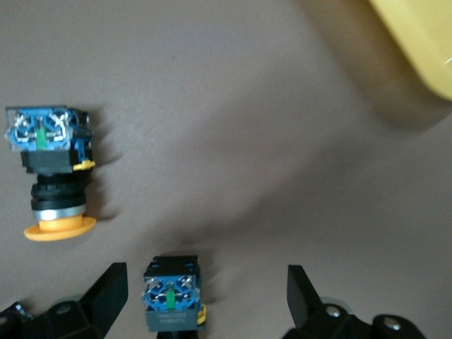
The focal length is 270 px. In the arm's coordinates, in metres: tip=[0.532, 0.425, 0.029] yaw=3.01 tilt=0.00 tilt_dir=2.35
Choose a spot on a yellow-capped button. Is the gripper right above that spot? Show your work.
Yellow-capped button: at (171, 293)
Going straight down, the gripper lands at: (212, 246)
Gap right in the picture ~ -0.026 m
Gap up in the picture ~ -0.020 m
Picture right, in the arm's axes = (cos(yaw), sin(yaw)) = (cos(3.01), sin(3.01)) = (-0.991, 0.131)
Picture up, in the arm's axes = (-sin(yaw), cos(yaw)) = (-0.131, -0.991)
Move = gap right * picture right + gap up * picture up = -0.026 * (-0.991, 0.131) + (-0.020) * (-0.131, -0.991) = (0.028, 0.016) m
New position = tip + move = (0.532, 0.425) + (0.028, 0.016) = (0.560, 0.441) m
Distance to move = sqrt(0.028**2 + 0.016**2) = 0.032 m
Lined up (within 0.02 m)? 0.032 >= 0.02, so no
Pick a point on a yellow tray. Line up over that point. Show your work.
Yellow tray: at (417, 49)
Going straight down, the gripper lands at: (212, 246)
Gap right in the picture ~ 0.118 m
Gap up in the picture ~ 0.128 m
Picture right, in the arm's axes = (cos(yaw), sin(yaw)) = (cos(3.01), sin(3.01)) = (-0.991, 0.131)
Picture up, in the arm's axes = (-sin(yaw), cos(yaw)) = (-0.131, -0.991)
Move = gap right * picture right + gap up * picture up = 0.118 * (-0.991, 0.131) + 0.128 * (-0.131, -0.991) = (-0.134, -0.111) m
New position = tip + move = (0.532, 0.425) + (-0.134, -0.111) = (0.398, 0.314) m
Distance to move = sqrt((-0.134)**2 + (-0.111)**2) = 0.174 m
Lined up to begin with (within 0.02 m)? 0.174 >= 0.02, so no
